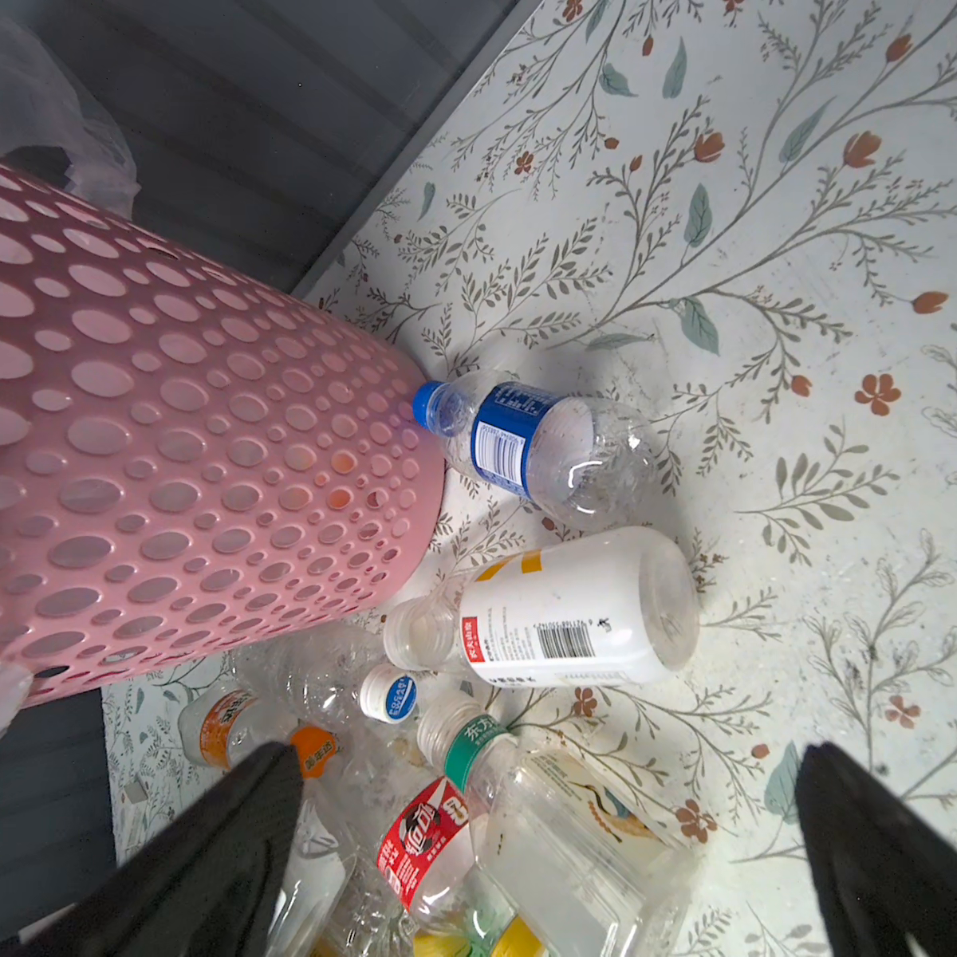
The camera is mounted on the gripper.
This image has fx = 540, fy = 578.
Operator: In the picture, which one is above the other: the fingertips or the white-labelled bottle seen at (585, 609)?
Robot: the white-labelled bottle seen at (585, 609)
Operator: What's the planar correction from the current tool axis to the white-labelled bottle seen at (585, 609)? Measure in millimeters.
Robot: 18 millimeters right, 66 millimeters down
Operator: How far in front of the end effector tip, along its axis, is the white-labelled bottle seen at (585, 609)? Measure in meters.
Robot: 0.117 meters
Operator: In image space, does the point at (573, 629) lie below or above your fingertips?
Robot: above
